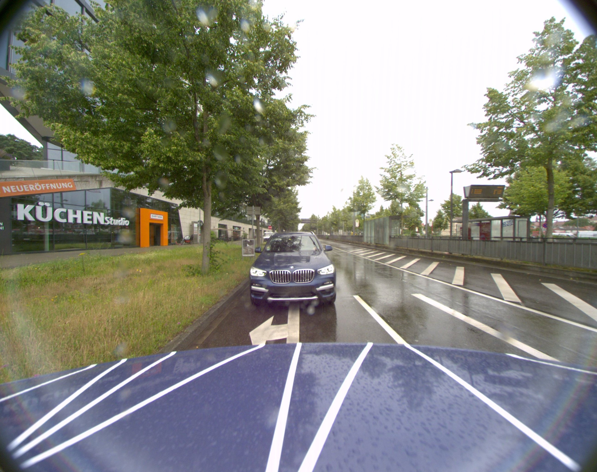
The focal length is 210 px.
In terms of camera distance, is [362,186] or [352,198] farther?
[352,198]

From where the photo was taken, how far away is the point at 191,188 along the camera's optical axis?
6.72 metres

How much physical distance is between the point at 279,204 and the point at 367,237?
50.5 feet

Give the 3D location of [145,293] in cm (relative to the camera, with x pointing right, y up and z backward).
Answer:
(-361, -130, -492)

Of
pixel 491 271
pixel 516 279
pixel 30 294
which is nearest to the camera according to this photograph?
pixel 30 294

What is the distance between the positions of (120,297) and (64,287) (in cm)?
209

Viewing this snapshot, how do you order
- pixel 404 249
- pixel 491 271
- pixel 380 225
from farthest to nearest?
pixel 380 225 > pixel 404 249 > pixel 491 271

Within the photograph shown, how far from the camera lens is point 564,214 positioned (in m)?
25.5

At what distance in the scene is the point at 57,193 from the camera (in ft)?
46.6

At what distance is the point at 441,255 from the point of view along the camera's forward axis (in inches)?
462

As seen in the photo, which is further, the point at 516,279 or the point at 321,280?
the point at 516,279

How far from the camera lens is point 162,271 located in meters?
8.05

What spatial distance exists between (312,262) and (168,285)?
13.5ft

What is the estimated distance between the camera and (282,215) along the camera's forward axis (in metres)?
34.4

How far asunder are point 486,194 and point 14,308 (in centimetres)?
1620

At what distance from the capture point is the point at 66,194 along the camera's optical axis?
47.6 ft

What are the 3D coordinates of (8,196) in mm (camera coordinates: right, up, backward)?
(-16593, 2410, -11953)

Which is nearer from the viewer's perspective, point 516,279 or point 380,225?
point 516,279

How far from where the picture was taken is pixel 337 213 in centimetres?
4597

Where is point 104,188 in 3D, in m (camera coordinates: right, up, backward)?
(-16.24, 4.12, -17.47)

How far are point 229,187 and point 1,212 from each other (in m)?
14.1

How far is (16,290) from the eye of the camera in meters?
5.02

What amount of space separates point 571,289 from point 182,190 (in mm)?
11535
